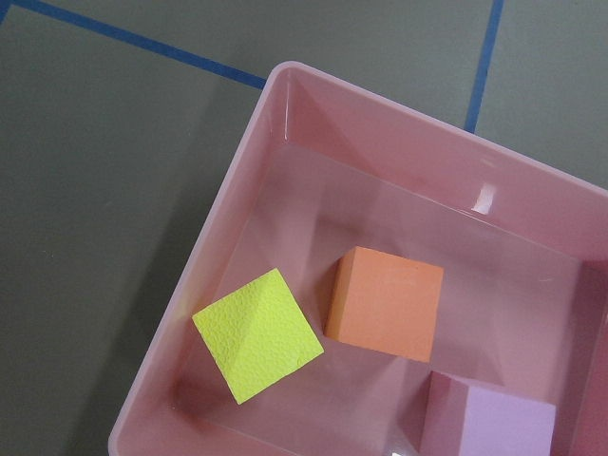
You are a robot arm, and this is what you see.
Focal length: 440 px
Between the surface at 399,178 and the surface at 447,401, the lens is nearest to the surface at 447,401.
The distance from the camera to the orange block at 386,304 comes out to 0.285 m.
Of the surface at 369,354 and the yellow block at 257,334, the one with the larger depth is the surface at 369,354.
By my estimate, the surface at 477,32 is 0.398 m from the camera.
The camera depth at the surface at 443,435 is 0.301 m.
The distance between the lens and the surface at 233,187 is 0.262 m.
